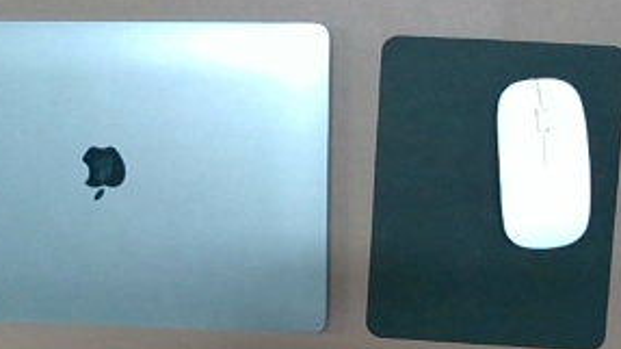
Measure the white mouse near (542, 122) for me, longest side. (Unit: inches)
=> 4.4 inches
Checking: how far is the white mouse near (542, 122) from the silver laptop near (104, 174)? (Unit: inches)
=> 11.6 inches
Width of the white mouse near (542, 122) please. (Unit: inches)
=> 2.3 inches
